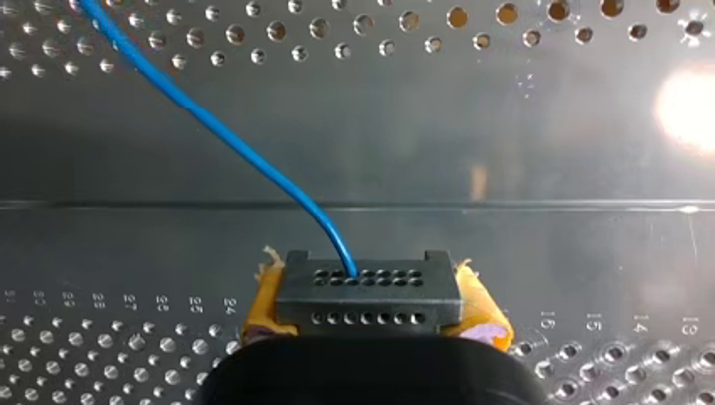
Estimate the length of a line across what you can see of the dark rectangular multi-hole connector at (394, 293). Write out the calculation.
Physical span ≈ 4.1 cm
Endpoints: (279, 293), (459, 293)
Span in the image = 459 - 279 = 180 px
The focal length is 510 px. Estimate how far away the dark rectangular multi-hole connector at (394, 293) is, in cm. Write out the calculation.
Depth = focal length · physical span / span in the image = 510 · 4.1 / 180 = 11.6 cm
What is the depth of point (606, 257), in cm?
22.5
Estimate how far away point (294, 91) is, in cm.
23.5
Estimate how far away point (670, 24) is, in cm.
19.8
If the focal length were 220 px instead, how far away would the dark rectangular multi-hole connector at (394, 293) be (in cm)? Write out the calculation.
Depth = focal length · physical span / span in the image = 220 · 4.1 / 180 = 5.0 cm
